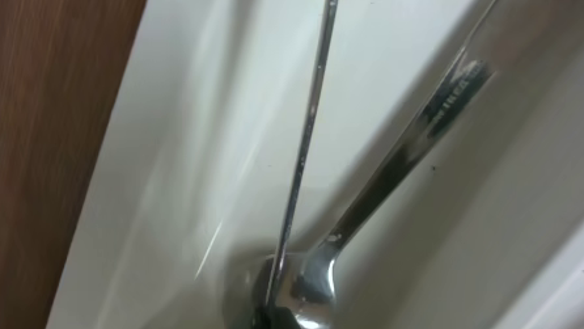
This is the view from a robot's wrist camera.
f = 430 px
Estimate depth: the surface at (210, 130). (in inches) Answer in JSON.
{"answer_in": 5.9}

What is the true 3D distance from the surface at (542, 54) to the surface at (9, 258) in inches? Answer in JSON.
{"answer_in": 10.5}

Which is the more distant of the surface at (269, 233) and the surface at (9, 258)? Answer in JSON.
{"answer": "surface at (9, 258)"}

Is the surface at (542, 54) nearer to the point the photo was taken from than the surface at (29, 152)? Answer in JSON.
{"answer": true}

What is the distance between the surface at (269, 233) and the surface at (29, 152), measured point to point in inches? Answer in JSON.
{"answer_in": 5.3}

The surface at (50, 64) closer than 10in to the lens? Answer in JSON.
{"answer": true}

